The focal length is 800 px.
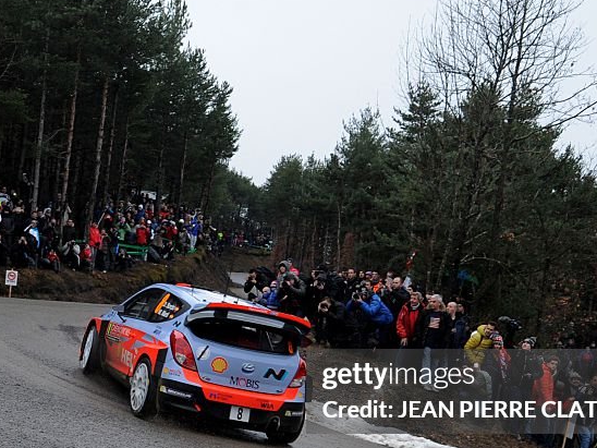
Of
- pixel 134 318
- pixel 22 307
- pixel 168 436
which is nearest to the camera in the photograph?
pixel 168 436

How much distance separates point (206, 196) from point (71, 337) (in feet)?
185

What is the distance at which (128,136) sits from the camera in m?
52.8

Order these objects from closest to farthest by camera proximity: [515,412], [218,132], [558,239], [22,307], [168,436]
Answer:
[168,436] → [515,412] → [22,307] → [558,239] → [218,132]

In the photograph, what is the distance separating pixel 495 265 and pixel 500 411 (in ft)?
53.2

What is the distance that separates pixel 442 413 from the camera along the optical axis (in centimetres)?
1515

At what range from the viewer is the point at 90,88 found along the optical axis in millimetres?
39373

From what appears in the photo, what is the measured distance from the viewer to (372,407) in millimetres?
15271

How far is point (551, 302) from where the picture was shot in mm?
42285

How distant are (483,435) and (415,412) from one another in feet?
4.03

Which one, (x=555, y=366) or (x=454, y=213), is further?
(x=454, y=213)

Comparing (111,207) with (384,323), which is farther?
(111,207)

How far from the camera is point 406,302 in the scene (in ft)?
55.5

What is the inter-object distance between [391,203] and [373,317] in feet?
88.0

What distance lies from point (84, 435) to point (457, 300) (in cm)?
1364

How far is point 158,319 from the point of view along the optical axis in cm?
1051

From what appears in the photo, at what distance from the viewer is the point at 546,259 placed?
3599 centimetres

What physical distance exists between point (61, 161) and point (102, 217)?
13.3 meters

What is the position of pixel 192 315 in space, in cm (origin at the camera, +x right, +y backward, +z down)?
(-134, -1000, 116)

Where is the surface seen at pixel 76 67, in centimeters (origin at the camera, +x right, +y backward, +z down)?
(-970, -3457, -689)

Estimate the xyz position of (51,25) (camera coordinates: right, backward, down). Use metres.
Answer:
(-10.73, -34.35, -8.66)

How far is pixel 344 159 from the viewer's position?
214ft

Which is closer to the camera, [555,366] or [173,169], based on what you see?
[555,366]
